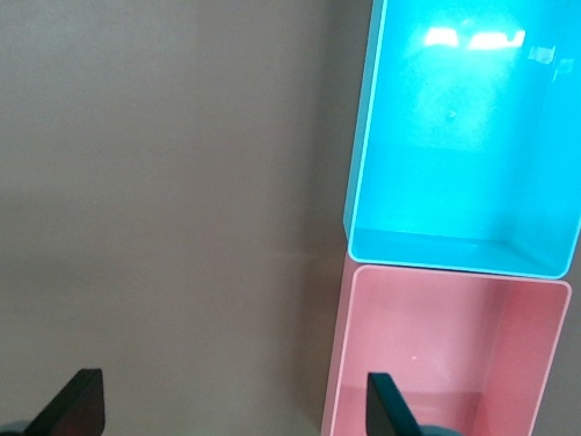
Of the two, point (203, 29) and point (45, 326), the one nearest the camera is point (203, 29).
The depth of point (100, 339) is 60.3 cm.
distance from point (168, 422) to point (45, 326) is roughly 22.2 cm
Comparing point (455, 97) and point (168, 422), the smaller distance from the camera belongs to point (455, 97).
